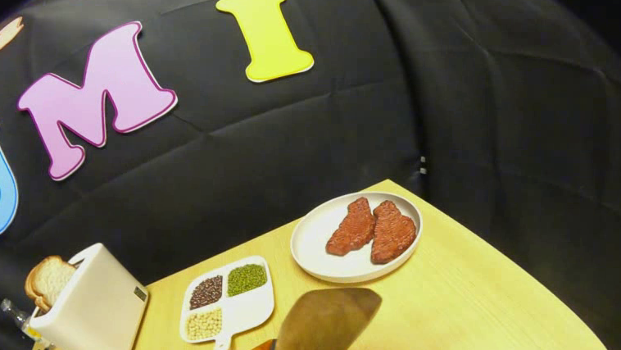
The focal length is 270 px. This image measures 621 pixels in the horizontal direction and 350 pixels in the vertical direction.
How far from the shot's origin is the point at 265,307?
0.288 meters

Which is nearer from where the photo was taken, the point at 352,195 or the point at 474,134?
the point at 352,195

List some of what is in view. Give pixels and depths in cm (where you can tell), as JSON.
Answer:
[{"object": "wooden spoon", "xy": [324, 328]}, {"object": "white toaster", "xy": [92, 308], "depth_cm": 23.8}]

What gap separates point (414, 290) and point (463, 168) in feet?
1.786

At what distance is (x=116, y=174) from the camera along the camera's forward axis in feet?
1.475

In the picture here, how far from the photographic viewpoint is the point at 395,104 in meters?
0.687

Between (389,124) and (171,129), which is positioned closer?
(171,129)

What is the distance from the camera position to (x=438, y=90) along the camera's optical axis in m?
0.619

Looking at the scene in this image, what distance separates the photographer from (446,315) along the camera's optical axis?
0.205 metres

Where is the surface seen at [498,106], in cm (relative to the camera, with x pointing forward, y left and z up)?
(49.7, -45.0, 22.0)

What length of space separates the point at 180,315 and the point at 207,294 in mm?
64

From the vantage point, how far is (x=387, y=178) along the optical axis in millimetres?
732

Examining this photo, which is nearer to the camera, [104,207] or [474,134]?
[104,207]

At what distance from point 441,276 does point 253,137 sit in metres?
0.464

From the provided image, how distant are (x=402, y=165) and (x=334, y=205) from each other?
38.1cm

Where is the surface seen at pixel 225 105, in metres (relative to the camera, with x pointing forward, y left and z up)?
(0.519, 0.172, 0.173)

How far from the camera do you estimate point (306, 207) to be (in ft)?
2.116

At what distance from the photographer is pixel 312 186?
63.9cm
